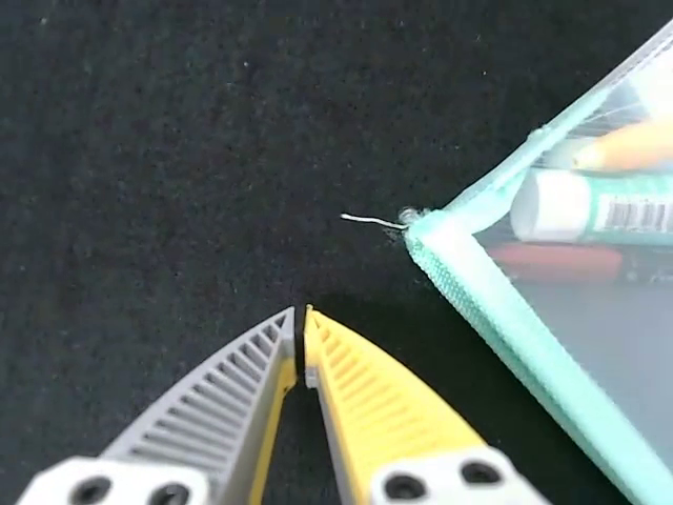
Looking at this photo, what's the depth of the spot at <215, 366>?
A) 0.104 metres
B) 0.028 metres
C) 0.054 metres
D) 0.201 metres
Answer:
A)
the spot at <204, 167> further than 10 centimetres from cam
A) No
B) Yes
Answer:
B)
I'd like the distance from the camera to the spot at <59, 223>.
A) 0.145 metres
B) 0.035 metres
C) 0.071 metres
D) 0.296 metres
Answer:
A)
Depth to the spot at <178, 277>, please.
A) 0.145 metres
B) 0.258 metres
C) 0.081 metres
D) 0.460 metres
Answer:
A)
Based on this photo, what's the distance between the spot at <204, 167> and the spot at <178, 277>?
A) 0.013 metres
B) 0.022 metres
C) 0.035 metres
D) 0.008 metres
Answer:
C)
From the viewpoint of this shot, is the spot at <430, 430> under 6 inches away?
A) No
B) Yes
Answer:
B)
